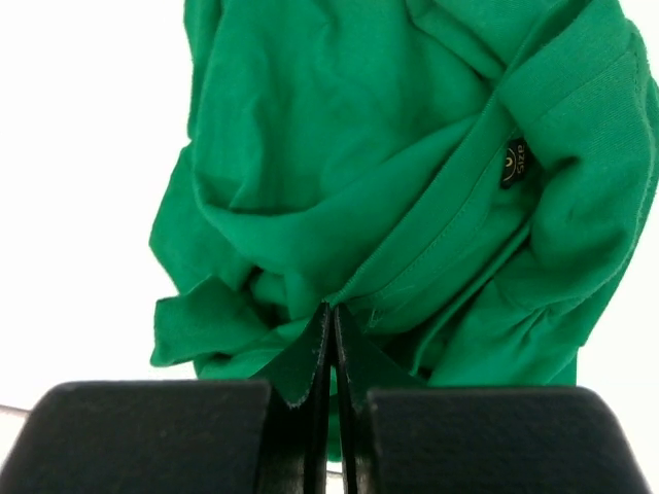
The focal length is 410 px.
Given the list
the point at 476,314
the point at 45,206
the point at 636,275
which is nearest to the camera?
the point at 476,314

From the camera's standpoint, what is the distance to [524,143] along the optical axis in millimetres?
146

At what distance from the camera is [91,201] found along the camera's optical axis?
0.247 m

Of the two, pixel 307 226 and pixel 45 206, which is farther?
pixel 45 206

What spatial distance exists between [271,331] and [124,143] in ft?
0.476

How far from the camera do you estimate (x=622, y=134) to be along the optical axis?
0.411 feet

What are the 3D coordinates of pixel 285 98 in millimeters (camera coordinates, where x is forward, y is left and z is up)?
(166, 21, 64)

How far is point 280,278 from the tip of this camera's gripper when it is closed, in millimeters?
32

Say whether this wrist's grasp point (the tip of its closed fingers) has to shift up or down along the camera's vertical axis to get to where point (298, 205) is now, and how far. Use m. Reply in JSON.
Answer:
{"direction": "up", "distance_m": 0.038}

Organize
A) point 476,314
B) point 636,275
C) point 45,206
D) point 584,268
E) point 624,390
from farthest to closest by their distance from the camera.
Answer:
point 45,206 → point 624,390 → point 636,275 → point 476,314 → point 584,268

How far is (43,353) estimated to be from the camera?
305 millimetres

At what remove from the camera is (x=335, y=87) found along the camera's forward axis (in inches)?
6.32

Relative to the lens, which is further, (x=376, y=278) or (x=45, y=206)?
(x=45, y=206)

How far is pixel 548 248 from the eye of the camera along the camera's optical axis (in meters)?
0.142

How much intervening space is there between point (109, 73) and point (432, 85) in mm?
172

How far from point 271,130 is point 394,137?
1.99 inches

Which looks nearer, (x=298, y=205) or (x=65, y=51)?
(x=298, y=205)

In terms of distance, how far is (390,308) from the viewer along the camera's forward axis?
0.157 metres

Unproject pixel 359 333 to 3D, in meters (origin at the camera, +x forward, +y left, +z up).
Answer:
(0.112, -0.006, -0.022)

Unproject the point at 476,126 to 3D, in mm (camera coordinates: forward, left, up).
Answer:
(141, -48, 45)

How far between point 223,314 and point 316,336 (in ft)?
0.259

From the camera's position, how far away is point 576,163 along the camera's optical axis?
131mm

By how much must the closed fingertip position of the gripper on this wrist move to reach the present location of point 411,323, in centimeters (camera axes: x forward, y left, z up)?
(1.1, -3.1, -1.0)

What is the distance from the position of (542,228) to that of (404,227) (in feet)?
0.158

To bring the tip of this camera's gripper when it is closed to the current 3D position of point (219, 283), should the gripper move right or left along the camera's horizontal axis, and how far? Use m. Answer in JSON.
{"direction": "left", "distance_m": 0.051}

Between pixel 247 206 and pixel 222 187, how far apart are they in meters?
0.017

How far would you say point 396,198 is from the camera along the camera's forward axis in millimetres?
152
